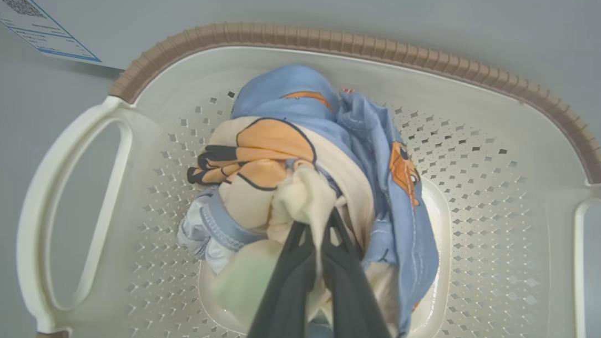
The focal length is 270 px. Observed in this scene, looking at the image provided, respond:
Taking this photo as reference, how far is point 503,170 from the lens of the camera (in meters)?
0.179

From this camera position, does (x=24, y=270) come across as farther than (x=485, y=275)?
No

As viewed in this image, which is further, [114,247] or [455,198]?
[455,198]

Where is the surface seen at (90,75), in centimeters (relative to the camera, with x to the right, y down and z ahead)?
(-21.1, -9.4, 27.4)

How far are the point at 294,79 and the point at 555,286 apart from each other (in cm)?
19.1

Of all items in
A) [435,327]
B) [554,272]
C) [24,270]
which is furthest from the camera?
[435,327]

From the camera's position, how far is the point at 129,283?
164 mm

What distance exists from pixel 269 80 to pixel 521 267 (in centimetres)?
19.9

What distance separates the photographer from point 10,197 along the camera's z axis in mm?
247

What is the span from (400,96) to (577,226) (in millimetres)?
125

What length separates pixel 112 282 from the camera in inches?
6.00

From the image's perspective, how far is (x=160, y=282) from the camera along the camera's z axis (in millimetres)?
185

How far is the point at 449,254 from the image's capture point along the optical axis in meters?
0.227

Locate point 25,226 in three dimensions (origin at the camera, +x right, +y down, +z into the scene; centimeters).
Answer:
(-10.7, 2.3, 10.7)

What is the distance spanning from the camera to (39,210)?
110 mm

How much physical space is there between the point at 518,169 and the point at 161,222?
0.780ft

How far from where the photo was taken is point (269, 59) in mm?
158

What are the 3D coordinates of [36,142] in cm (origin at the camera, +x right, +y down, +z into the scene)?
(-24.9, -2.5, 25.8)

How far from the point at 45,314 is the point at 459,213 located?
262 millimetres

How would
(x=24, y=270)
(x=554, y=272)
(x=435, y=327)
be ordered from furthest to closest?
(x=435, y=327), (x=554, y=272), (x=24, y=270)

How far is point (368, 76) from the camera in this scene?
15.8 centimetres

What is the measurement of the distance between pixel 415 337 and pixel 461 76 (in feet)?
0.695
